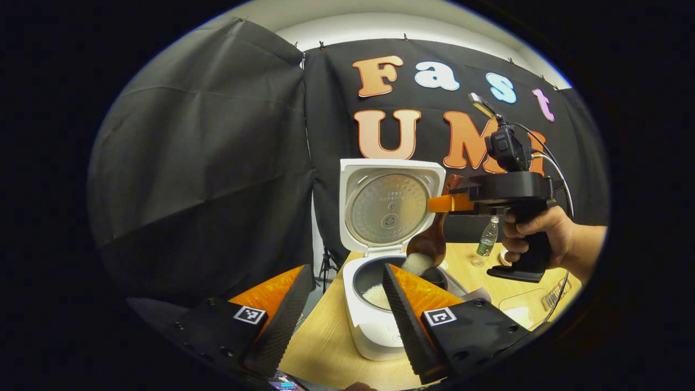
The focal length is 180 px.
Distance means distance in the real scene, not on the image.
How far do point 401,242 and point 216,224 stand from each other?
0.572m

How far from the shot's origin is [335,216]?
1.046m

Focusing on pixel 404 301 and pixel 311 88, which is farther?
pixel 311 88

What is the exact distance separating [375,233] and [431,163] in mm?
227

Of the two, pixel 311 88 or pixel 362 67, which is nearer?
pixel 362 67

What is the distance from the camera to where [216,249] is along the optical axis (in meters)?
0.437

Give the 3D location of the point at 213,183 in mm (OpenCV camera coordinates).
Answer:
(-425, -43, 435)

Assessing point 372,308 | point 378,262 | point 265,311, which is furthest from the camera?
point 378,262

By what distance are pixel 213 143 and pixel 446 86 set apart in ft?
3.364

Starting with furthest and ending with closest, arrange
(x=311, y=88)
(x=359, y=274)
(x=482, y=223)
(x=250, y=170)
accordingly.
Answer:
(x=311, y=88) → (x=482, y=223) → (x=250, y=170) → (x=359, y=274)

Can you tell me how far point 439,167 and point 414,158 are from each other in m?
0.463

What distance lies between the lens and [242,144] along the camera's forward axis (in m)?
0.537

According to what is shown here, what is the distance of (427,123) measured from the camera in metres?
0.698

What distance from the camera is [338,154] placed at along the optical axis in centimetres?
94.4

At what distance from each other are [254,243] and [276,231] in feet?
0.478

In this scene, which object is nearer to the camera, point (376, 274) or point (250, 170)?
point (376, 274)

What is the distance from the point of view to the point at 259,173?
2.095 feet

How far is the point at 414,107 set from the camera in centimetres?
70.1

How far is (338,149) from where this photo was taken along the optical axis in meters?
0.936

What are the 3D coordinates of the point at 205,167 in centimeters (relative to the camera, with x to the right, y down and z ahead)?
(-43.5, -9.7, 39.8)

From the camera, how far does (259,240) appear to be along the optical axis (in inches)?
25.58

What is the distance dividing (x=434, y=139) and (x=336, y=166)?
546 millimetres

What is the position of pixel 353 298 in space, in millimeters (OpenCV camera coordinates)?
(11, 209, 264)
